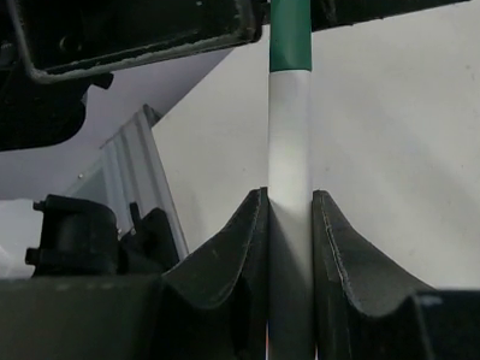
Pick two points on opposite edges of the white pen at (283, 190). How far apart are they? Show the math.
Actual size: about 1.2 cm
Opposite edges: (268, 190), (310, 190)
Size in pixels = 310 - 268 = 42 px
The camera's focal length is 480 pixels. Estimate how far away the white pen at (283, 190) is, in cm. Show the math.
Depth = focal length * actual size / size in pixels = 480 * 1.2 / 42 = 13.7 cm
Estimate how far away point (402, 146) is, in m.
0.41
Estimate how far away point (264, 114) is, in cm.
53.3
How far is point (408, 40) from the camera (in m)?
0.47
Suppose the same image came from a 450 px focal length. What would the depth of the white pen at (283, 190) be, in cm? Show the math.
Depth = focal length * actual size / size in pixels = 450 * 1.2 / 42 = 12.9 cm
